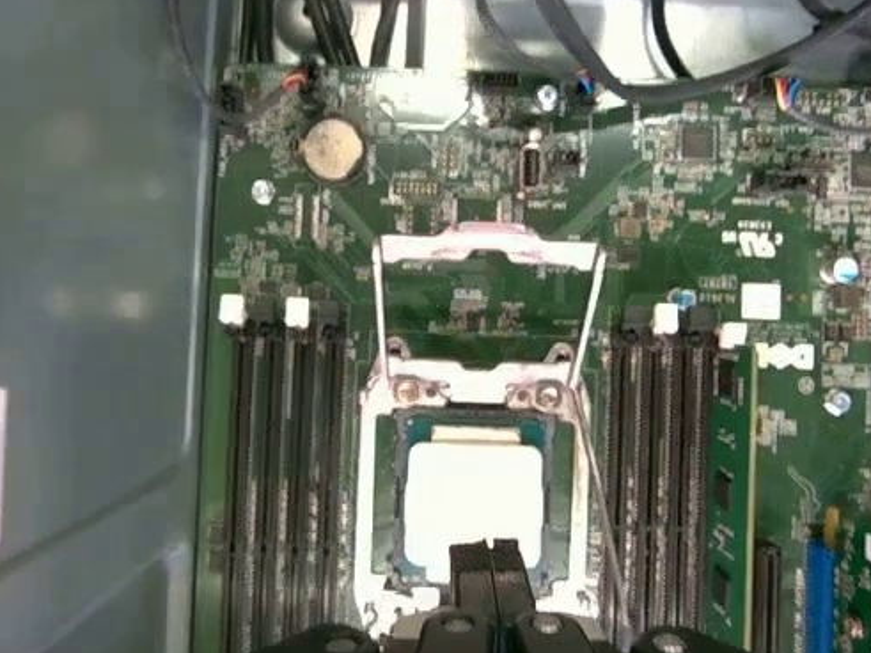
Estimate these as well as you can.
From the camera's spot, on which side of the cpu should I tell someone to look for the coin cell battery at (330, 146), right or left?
left
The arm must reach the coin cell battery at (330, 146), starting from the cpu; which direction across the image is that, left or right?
left
